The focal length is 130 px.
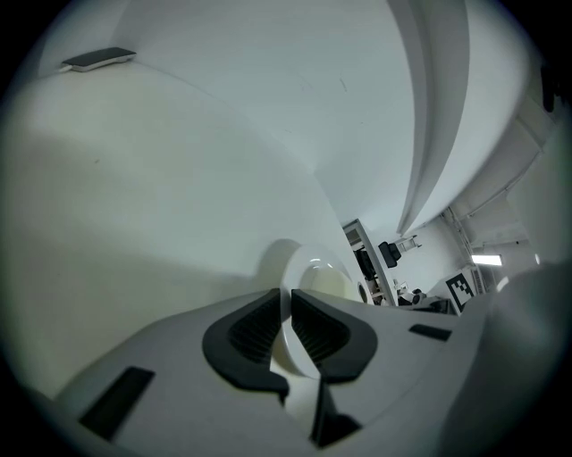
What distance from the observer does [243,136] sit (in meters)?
0.23

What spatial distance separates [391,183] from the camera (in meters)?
0.84

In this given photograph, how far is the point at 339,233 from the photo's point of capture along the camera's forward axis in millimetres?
387

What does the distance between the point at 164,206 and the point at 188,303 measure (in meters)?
0.07

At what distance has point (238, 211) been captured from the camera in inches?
5.18

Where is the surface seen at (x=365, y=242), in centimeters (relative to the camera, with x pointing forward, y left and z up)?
(121.5, -79.2, -17.6)

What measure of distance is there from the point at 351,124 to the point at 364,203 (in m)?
0.77

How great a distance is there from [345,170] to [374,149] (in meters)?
0.18

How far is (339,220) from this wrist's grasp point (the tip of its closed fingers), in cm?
116.6

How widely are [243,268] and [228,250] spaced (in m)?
0.02

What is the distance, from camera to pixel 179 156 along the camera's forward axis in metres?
0.10

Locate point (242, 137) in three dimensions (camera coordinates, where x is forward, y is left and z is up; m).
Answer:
(0.219, 0.079, 0.161)

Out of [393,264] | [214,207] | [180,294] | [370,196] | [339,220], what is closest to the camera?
[180,294]

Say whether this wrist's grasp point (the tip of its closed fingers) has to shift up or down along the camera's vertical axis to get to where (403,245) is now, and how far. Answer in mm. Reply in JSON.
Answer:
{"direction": "down", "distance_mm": 633}

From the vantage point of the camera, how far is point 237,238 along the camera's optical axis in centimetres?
11.5

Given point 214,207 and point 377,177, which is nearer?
point 214,207

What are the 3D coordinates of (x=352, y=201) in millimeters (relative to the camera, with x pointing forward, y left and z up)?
(927, -491, 172)

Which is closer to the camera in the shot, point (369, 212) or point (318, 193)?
point (318, 193)

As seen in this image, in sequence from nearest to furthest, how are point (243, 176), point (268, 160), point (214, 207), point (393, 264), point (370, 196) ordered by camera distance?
1. point (214, 207)
2. point (243, 176)
3. point (268, 160)
4. point (370, 196)
5. point (393, 264)

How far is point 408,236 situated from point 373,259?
387.7 cm

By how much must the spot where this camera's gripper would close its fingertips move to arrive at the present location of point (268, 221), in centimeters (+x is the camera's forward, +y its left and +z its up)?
(5.0, 2.8, 5.7)

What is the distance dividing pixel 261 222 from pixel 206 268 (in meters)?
0.08

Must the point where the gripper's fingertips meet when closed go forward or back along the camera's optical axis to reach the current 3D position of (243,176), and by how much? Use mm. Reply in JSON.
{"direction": "forward", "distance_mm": 56}

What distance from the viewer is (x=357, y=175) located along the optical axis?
675 millimetres

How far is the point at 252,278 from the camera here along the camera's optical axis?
0.11m

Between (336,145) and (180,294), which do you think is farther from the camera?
(336,145)

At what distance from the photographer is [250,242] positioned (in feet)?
0.41
